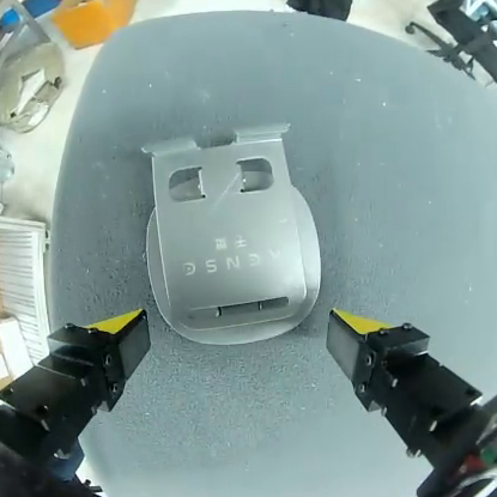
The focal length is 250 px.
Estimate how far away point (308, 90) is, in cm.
13.5
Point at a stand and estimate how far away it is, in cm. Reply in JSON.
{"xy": [226, 256], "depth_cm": 10.4}
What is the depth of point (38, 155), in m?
0.879
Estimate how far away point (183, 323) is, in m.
0.102
